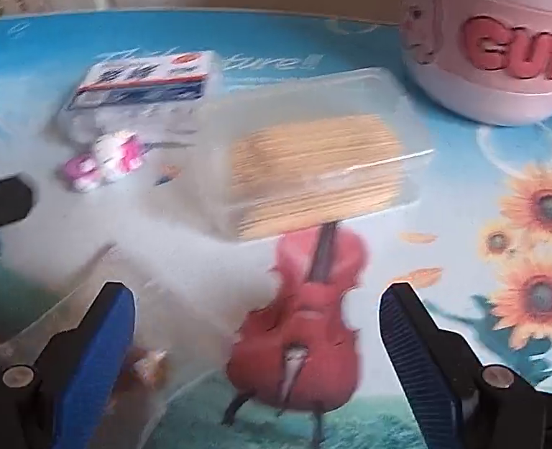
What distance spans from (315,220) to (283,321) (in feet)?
0.149

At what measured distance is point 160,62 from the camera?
21.5 centimetres

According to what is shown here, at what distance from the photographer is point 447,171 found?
0.625 ft

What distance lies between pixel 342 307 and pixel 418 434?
0.054m

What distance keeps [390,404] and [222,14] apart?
279mm

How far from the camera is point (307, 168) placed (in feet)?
0.599

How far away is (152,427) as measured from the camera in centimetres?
13.2

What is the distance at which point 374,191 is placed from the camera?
6.59 inches

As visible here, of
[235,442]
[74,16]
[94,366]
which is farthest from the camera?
[74,16]

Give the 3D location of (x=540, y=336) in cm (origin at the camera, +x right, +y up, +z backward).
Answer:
(9.8, -4.4, -14.0)

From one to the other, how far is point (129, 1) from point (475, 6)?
0.862 meters

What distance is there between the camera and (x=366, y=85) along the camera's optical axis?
185mm

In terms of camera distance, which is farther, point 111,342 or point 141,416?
point 141,416

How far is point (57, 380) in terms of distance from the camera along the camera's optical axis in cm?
7.4

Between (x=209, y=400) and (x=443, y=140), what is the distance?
157mm

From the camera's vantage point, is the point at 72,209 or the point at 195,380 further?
the point at 72,209

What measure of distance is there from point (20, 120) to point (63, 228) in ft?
0.349

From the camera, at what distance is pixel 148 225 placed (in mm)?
183

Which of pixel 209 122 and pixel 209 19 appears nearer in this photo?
pixel 209 122

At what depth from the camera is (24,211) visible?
156 mm

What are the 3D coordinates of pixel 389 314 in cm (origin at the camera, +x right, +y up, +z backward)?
(2.8, -2.2, -10.4)

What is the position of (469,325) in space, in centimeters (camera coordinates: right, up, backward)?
(7.0, -3.8, -14.7)

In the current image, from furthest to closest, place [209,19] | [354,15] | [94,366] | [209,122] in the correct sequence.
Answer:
[354,15]
[209,19]
[209,122]
[94,366]
